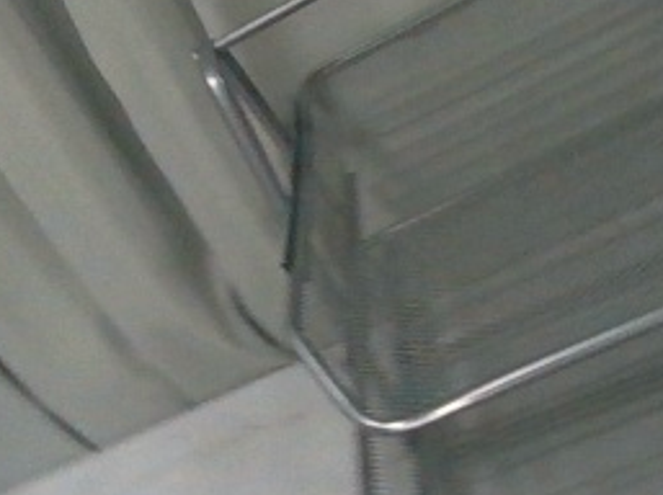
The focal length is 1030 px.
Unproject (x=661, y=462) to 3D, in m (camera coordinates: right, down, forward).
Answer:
(0.159, 0.104, 0.494)

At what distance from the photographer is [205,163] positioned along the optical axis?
0.640 m

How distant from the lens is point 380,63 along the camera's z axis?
2.214 ft

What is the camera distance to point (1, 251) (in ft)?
2.241

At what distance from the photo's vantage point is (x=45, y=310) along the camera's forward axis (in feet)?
2.319

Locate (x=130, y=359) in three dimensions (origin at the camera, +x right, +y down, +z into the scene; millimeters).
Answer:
(-145, 81, 731)

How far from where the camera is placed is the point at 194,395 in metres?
0.749

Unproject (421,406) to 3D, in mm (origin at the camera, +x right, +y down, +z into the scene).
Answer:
(30, 54, 347)

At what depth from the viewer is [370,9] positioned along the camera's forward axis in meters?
0.657

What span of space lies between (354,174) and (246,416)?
184 mm

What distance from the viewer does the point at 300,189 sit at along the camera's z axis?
1.653 ft

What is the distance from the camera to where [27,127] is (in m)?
0.619

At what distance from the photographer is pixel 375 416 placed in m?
0.347

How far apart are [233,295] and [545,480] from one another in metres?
0.266

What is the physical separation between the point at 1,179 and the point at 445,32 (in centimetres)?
30.1
